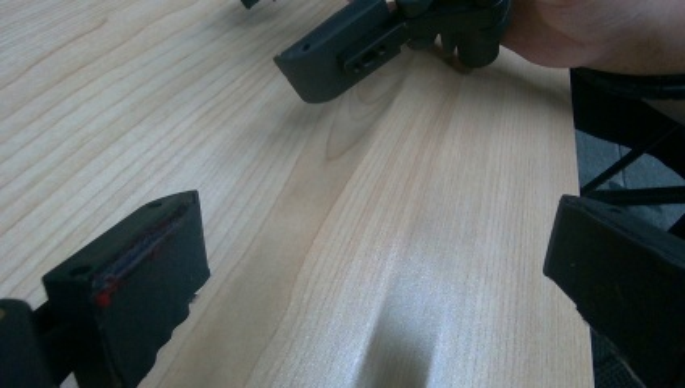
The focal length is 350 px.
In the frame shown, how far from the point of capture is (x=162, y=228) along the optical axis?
0.217 feet

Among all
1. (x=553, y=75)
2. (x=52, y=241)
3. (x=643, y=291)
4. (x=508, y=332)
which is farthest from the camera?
(x=553, y=75)

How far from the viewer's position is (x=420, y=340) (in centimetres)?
12.2

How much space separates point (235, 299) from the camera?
114 millimetres

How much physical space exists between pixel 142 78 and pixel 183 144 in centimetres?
4.3

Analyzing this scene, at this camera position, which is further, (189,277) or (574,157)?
(574,157)

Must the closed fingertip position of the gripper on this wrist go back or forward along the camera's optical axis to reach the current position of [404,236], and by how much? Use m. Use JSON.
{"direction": "forward", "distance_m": 0.032}

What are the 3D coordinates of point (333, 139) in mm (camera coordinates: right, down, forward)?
(-4, -26, 167)

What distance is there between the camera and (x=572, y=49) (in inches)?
7.27

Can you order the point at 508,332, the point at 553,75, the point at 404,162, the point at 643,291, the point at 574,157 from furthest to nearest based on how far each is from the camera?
the point at 553,75 > the point at 574,157 > the point at 404,162 > the point at 508,332 > the point at 643,291

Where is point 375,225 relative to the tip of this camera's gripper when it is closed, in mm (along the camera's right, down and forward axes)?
(4, 5, 32)

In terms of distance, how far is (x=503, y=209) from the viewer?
17.0 centimetres

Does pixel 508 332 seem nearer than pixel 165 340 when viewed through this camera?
No

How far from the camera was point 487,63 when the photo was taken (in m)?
0.216

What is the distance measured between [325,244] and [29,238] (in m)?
0.095

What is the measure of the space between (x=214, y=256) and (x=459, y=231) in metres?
0.102

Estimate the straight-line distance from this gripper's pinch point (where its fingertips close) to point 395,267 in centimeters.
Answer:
3.3

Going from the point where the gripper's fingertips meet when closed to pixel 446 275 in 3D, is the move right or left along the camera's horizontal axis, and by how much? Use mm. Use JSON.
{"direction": "right", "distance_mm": 32}

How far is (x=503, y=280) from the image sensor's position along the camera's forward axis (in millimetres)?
146

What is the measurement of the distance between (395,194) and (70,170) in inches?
4.94

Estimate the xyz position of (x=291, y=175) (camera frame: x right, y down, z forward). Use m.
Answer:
(-0.022, -0.008, 0.149)

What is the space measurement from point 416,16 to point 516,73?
168mm

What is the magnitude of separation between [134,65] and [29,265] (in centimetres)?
9.8

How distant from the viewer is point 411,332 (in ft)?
0.404

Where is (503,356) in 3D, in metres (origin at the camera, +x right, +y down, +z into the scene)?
(0.058, 0.059, 0.127)

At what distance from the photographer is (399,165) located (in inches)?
6.63

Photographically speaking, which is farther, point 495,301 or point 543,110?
point 543,110
